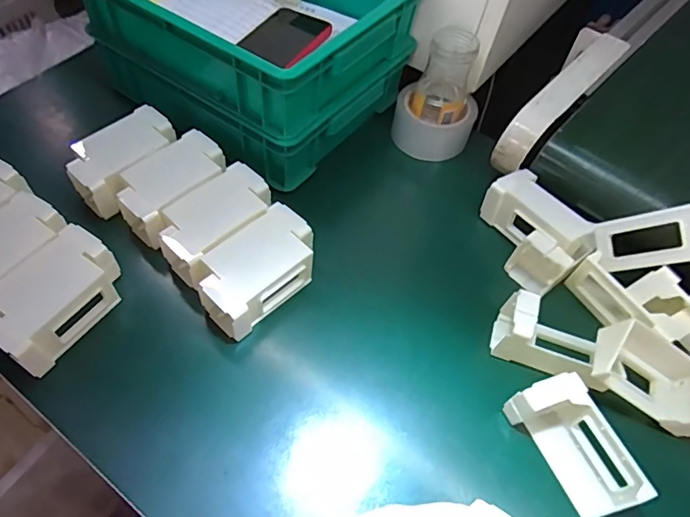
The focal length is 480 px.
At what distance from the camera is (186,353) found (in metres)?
0.450

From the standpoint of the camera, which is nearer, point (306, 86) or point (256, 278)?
point (256, 278)

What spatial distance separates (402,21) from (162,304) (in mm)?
416

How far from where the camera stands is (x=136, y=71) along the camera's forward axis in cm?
62.8

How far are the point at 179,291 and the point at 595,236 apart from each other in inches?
16.83

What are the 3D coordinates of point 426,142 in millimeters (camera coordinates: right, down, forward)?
(97, -141, 624)

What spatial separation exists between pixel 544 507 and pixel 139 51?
2.112 ft

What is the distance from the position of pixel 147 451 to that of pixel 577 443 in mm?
374

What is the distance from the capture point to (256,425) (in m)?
0.407

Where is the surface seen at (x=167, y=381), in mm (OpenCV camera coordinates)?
(-170, 117, 430)

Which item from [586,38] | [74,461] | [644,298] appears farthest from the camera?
[586,38]

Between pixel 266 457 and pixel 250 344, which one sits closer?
pixel 266 457

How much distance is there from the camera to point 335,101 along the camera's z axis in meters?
0.543

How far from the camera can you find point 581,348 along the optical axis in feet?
1.526

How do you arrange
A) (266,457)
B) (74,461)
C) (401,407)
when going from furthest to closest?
(74,461), (401,407), (266,457)

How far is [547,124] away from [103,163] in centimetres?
47.4

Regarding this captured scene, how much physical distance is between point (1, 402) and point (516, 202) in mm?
801

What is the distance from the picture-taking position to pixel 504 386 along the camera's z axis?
45.1cm

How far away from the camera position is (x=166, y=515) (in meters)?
0.347

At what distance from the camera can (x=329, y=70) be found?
503 mm

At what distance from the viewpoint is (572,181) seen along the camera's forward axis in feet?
1.785

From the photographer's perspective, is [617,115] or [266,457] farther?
[617,115]

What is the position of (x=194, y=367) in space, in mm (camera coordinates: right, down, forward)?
(-147, 106, 441)
